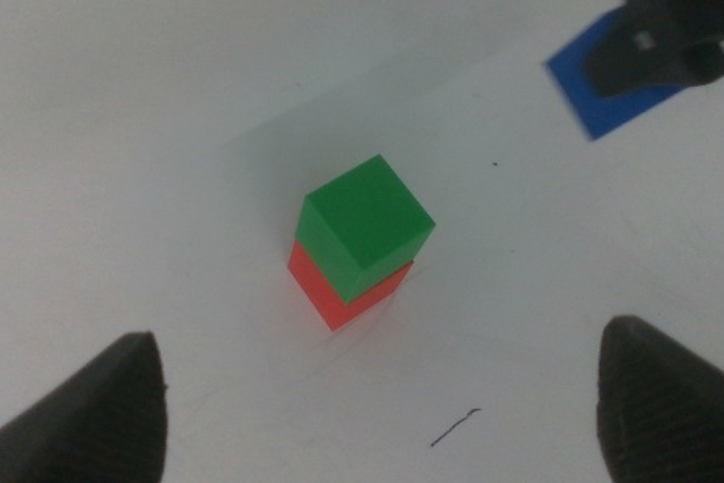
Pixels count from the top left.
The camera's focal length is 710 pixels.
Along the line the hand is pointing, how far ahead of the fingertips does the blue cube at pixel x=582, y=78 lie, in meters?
0.213

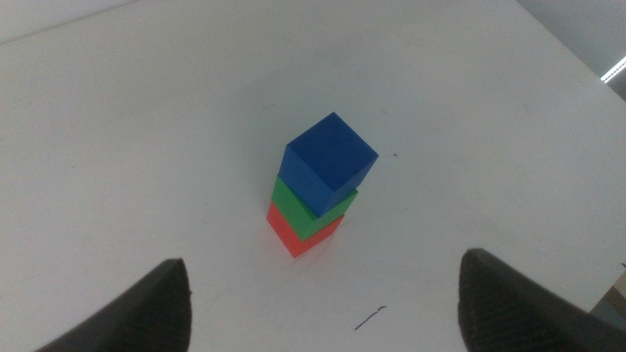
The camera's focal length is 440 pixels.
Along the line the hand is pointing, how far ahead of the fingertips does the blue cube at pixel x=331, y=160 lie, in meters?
0.203

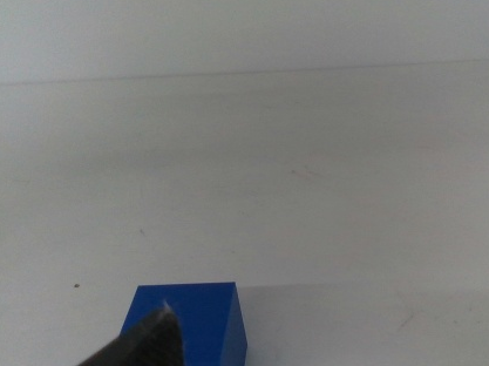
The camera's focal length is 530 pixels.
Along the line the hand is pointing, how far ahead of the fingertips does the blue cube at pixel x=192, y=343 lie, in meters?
0.111

